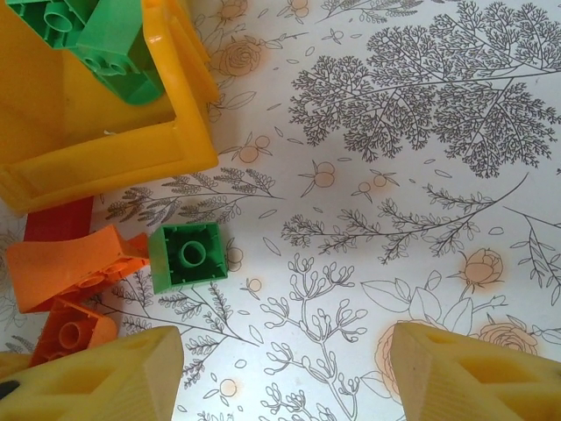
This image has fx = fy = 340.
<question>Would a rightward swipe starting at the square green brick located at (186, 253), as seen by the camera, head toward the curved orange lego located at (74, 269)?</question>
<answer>no</answer>
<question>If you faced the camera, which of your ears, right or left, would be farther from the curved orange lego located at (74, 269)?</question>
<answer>left</answer>
